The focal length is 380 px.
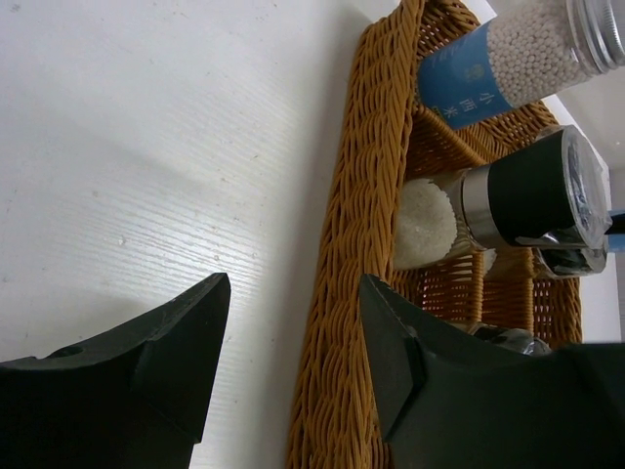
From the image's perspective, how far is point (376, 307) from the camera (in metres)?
0.11

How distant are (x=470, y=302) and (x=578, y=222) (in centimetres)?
10.6

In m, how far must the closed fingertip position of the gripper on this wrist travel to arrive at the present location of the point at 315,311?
0.09

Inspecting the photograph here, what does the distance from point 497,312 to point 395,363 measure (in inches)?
11.22

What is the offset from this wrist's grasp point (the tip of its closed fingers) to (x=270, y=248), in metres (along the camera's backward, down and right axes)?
(-0.083, -0.011, -0.017)

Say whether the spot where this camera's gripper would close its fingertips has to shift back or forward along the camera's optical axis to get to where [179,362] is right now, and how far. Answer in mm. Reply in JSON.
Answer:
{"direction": "back", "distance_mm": 53}

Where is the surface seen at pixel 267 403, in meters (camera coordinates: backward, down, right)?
(-0.217, 0.093, -0.022)

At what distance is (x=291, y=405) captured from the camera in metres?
0.23

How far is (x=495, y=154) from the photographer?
420 mm

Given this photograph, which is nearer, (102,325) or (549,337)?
(102,325)

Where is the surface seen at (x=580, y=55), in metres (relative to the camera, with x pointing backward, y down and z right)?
(-0.205, -0.101, 0.150)

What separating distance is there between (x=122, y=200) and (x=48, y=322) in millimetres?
63

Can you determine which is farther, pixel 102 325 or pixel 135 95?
pixel 135 95

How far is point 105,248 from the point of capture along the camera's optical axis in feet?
0.58

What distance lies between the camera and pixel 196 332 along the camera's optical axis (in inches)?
4.33

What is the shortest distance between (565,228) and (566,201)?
13 mm

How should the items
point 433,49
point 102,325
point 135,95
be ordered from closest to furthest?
point 102,325, point 135,95, point 433,49

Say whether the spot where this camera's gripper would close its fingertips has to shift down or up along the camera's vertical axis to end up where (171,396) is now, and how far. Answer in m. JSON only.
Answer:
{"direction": "down", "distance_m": 0.021}

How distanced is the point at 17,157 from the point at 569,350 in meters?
0.20

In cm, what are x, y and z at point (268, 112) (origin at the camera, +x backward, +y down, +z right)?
(-24.5, -8.2, -2.4)

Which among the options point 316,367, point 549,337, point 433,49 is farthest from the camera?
point 549,337

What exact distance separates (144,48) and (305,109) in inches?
4.26

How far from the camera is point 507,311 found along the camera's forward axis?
32.3 cm

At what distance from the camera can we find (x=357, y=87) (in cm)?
28.4

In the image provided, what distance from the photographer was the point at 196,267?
0.663 ft

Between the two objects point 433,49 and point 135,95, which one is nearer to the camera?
point 135,95

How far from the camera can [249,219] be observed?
0.23 metres
